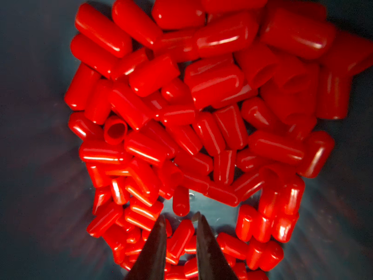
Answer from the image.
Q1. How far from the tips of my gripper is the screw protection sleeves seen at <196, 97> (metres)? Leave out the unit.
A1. 0.072

